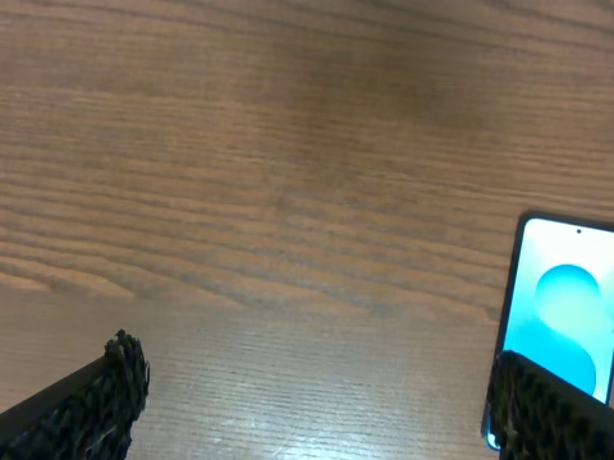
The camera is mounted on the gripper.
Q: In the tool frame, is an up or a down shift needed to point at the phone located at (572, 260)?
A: down
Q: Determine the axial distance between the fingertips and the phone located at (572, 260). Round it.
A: 17 cm
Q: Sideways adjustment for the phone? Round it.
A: right: 17 cm
